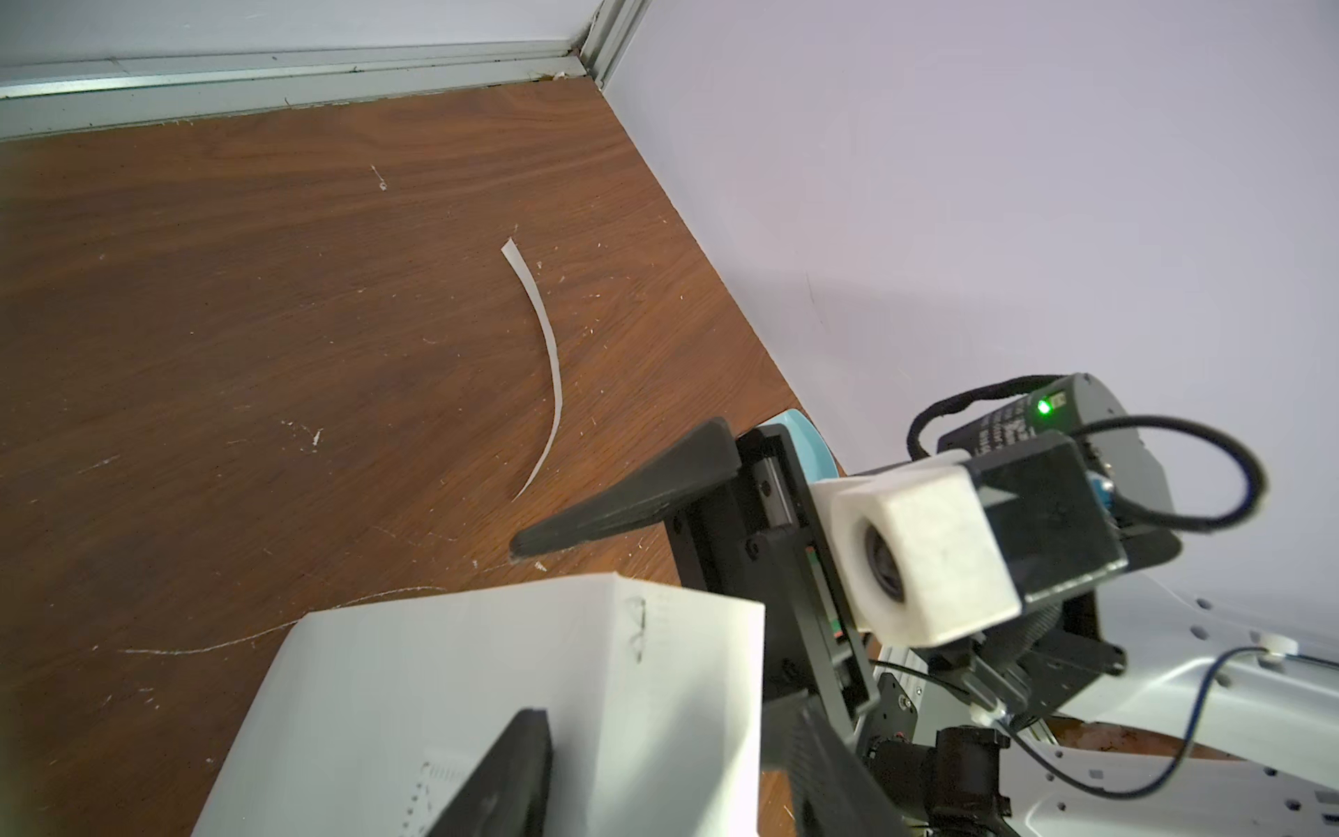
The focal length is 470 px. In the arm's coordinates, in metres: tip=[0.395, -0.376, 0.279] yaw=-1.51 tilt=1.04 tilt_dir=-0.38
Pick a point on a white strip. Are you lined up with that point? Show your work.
White strip: at (509, 248)
Going straight down, the gripper lands at: (669, 717)
Offset right in the image: about 0.004 m
Offset up in the image: about 0.328 m
Image right, in the arm's axes = (cos(yaw), sin(yaw)) = (cos(-1.51), sin(-1.51)) = (0.061, -0.998)
Image up, in the arm's axes = (-sin(yaw), cos(yaw)) = (0.998, 0.061)
Move = offset right * image right + offset up * image up = 0.004 * (0.061, -0.998) + 0.328 * (0.998, 0.061) = (0.328, 0.016) m
New position = tip + move = (0.395, -0.376) + (0.328, 0.016) = (0.723, -0.360) m
Distance to move = sqrt(0.328^2 + 0.016^2) = 0.328 m
Lined up (within 0.02 m)? 0.328 >= 0.02, so no
